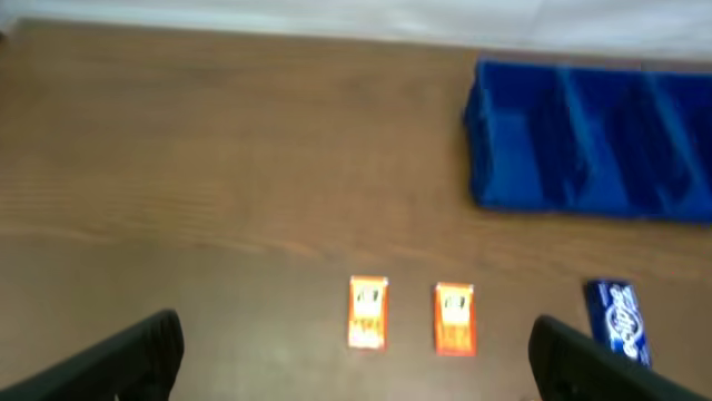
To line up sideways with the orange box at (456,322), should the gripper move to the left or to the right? right
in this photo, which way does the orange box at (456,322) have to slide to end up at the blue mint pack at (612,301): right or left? right
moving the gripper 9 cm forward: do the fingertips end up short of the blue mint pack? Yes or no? yes
